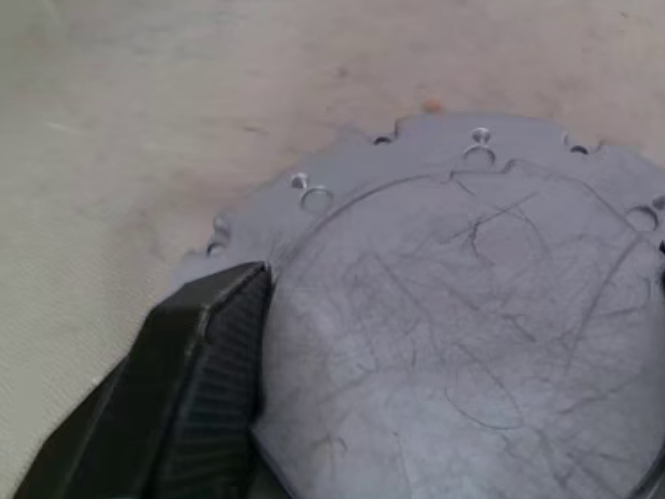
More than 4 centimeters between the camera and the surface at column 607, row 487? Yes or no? Yes.
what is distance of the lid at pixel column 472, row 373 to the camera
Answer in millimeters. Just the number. 88
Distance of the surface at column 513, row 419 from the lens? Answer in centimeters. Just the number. 8.4
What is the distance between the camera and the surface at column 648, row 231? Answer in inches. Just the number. 3.8
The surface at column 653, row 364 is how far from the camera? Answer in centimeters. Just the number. 8.6
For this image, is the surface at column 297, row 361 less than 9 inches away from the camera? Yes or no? Yes.
